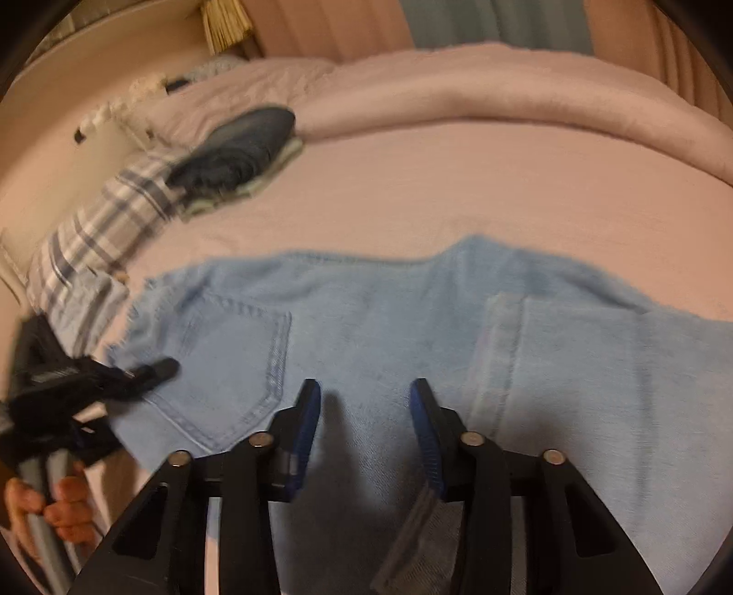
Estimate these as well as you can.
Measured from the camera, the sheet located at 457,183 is 216 mm away.
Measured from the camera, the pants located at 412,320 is 144 mm away.
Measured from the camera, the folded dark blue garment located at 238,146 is 338 mm away.
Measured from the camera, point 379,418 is 120 mm away.
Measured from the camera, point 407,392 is 123 mm away.
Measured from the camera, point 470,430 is 103 mm away.
